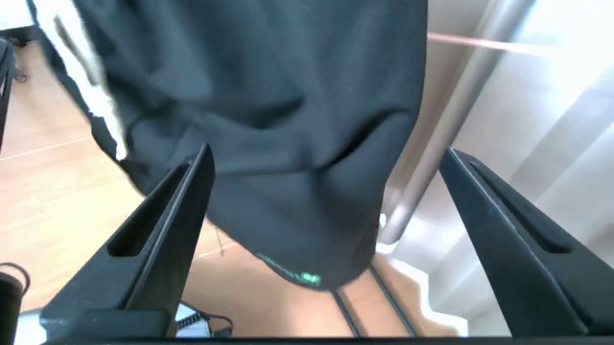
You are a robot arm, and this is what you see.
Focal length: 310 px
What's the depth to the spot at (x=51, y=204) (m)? 1.235m
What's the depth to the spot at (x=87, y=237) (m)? 1.154m
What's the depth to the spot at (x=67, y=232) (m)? 1.161m
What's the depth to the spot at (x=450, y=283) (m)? 0.906m
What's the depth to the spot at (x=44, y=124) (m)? 1.530m
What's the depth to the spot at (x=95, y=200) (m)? 1.256m
